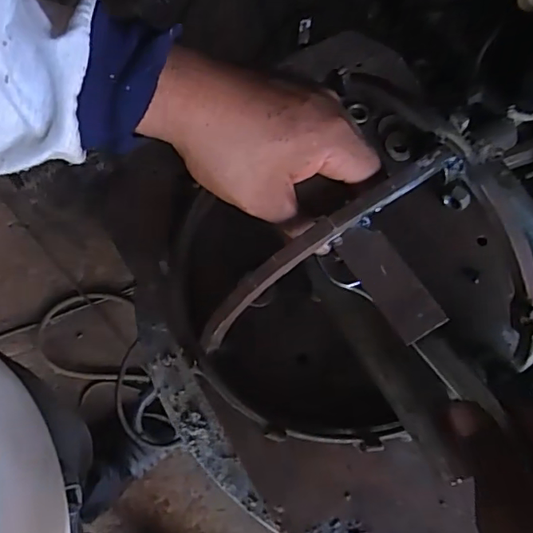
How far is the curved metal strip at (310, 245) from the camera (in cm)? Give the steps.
Edges: (200, 341), (444, 148)
Physical size: about 17.7 cm
Apparent size = sqrt((444 - 200)^2 + (341 - 148)^2) = 311 px
Focal length: about 550 px
Distance = focal length * physical size / apparent size = 550 * 17.7 / 311 = 31.3 cm
